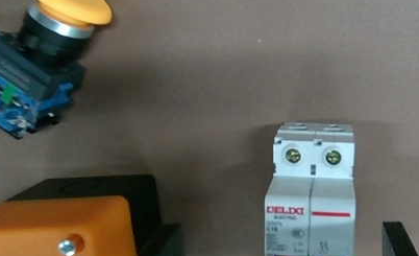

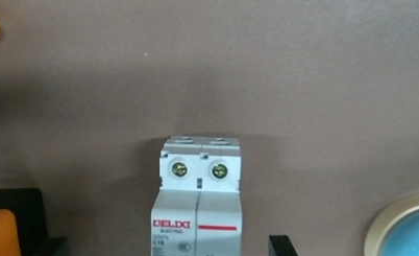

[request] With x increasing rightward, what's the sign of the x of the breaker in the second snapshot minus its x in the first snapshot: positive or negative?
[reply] negative
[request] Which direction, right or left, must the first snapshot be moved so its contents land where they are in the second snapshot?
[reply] left
